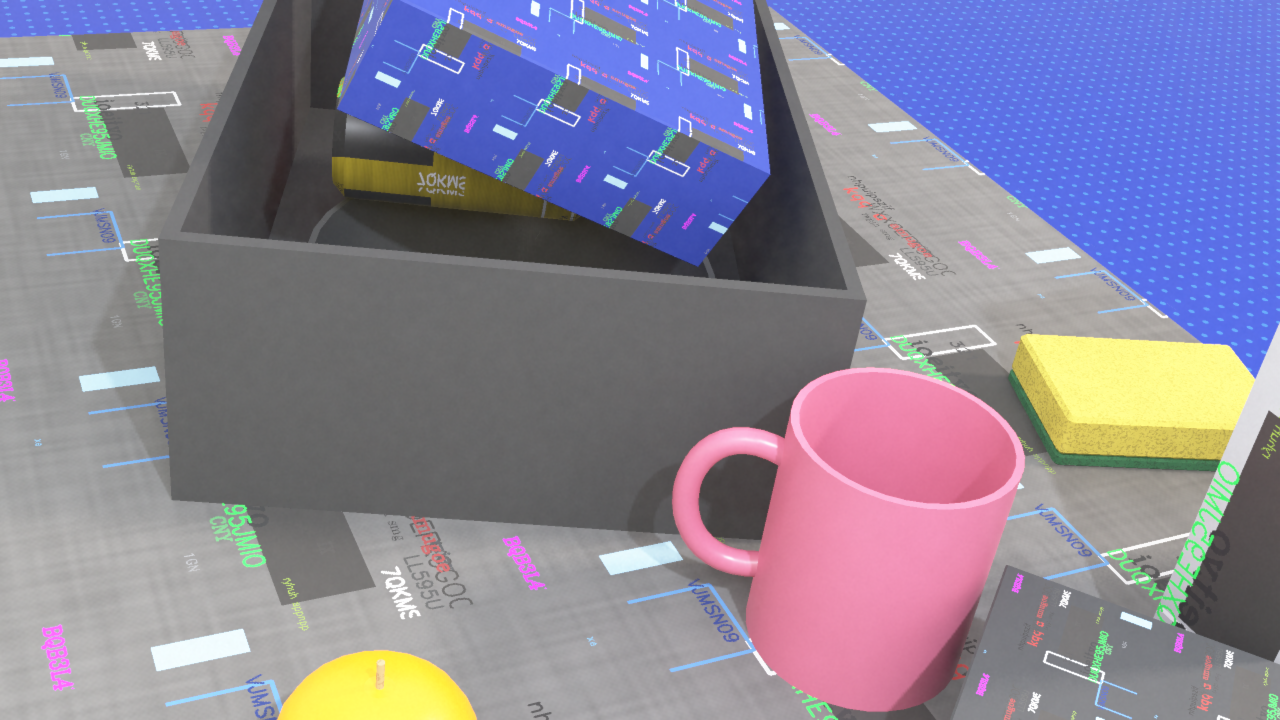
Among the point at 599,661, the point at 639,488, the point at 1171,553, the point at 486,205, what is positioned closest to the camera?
the point at 599,661

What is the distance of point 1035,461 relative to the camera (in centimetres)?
70.6

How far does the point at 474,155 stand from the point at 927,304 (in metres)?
0.307

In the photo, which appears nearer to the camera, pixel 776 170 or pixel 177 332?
pixel 177 332

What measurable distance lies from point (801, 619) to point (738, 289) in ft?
0.405

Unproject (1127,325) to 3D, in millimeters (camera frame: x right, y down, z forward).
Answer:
(267, -19, 826)

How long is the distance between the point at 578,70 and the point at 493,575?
0.660 feet

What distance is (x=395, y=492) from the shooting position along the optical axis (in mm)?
608

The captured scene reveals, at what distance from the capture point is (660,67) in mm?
628

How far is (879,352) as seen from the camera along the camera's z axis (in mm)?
769

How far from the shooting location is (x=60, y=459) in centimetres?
61.6

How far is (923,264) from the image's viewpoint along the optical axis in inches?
33.64

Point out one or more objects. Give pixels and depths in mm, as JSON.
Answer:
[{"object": "mug", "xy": [857, 552], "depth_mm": 520}]

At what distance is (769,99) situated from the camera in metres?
0.764

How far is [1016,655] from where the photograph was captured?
50.6 cm

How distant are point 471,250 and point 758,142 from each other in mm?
190

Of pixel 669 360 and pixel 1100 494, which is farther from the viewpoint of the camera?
pixel 1100 494

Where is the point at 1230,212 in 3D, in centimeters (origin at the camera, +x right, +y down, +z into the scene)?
(118.4, -29.6, 302.5)
